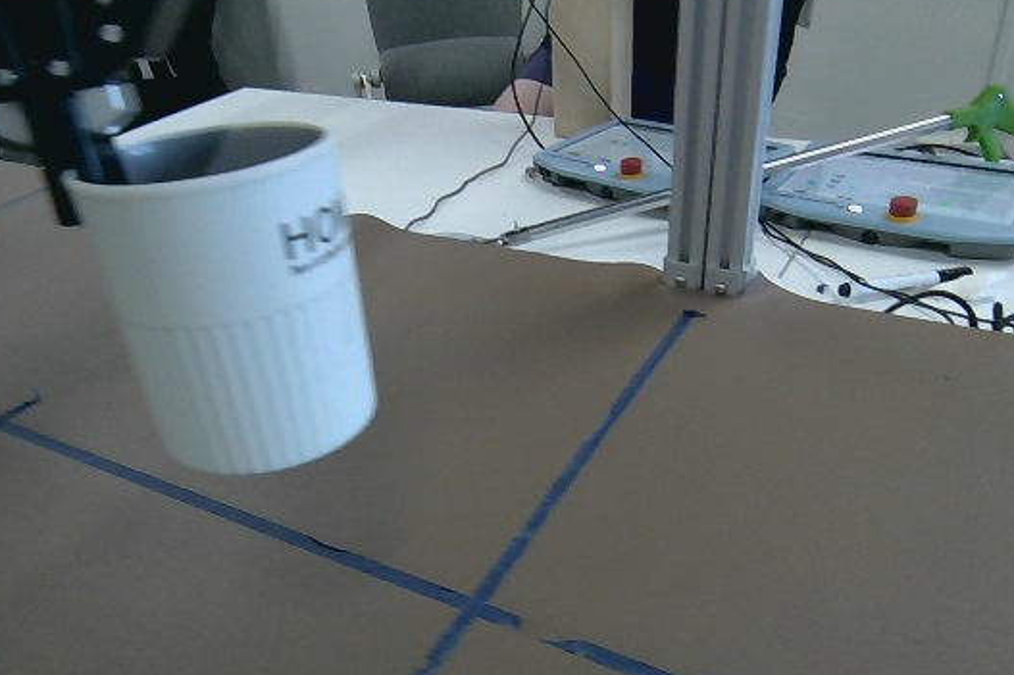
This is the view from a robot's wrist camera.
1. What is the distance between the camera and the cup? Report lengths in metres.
0.278 meters
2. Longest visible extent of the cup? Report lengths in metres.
0.124 meters
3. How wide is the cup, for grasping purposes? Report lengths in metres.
0.082 meters
